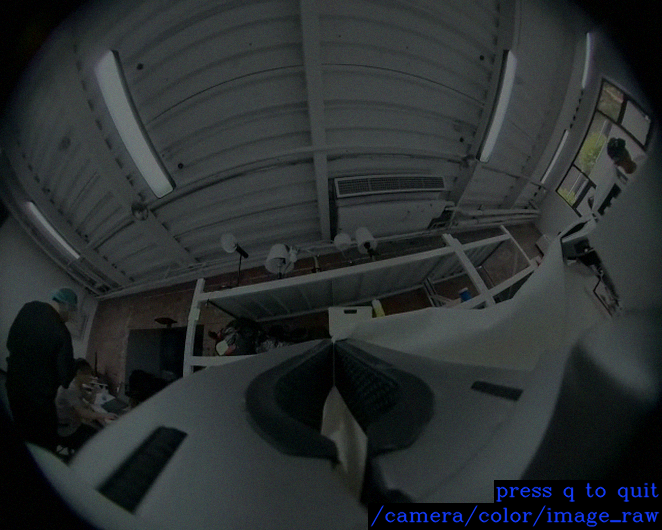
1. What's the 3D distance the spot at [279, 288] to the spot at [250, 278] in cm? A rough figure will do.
approximately 101 centimeters
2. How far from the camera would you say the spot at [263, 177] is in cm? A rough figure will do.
approximately 129 centimeters
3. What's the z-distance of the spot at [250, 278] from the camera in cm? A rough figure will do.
approximately 169 centimeters
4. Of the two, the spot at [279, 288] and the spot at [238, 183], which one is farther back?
the spot at [238, 183]
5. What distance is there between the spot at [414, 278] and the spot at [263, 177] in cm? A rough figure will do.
approximately 171 centimeters
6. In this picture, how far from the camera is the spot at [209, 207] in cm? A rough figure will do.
approximately 136 centimeters
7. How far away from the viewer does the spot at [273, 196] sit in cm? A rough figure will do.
approximately 147 centimeters
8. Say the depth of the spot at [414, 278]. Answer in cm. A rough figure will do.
approximately 136 centimeters
